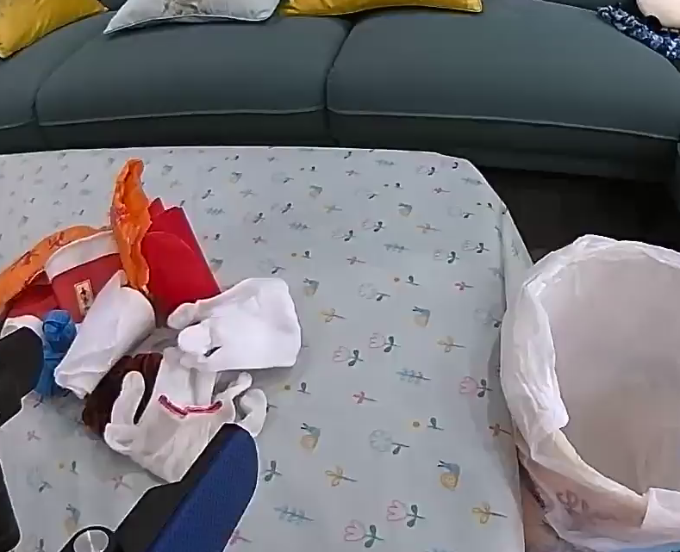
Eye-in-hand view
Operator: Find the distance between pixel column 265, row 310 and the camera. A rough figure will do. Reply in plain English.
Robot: Estimated at 16 inches.
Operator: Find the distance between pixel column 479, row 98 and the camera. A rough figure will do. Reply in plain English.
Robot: Estimated at 35 inches.
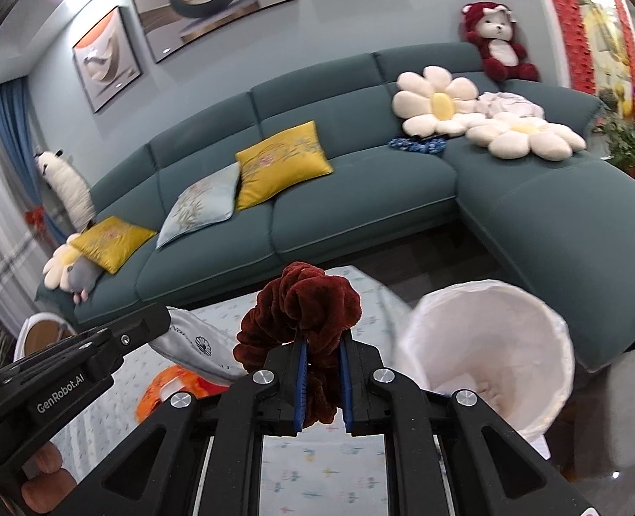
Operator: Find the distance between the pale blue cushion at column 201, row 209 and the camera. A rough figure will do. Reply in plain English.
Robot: Estimated at 42 inches.
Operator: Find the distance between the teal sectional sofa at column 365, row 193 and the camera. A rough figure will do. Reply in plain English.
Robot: Estimated at 35 inches.
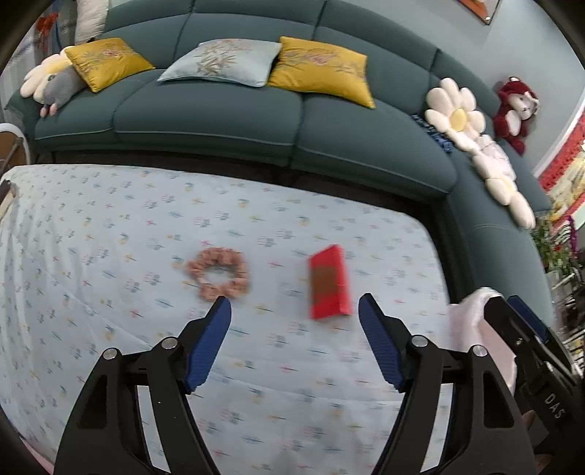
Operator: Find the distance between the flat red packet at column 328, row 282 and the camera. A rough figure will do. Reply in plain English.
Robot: Estimated at 11 inches.
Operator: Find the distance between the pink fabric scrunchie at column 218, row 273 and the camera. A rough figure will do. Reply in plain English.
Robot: Estimated at 11 inches.
